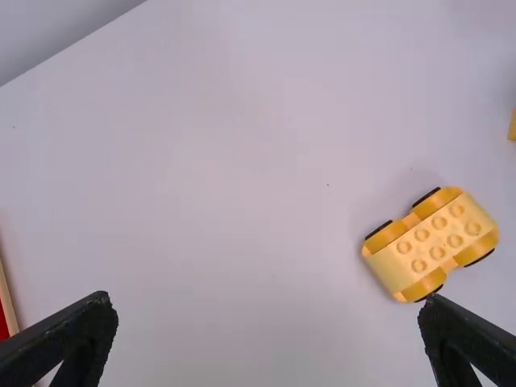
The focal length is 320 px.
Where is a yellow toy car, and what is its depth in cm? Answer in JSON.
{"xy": [447, 233], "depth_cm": 22.5}
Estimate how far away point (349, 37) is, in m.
0.325
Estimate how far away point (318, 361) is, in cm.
24.7
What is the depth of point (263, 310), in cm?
26.4
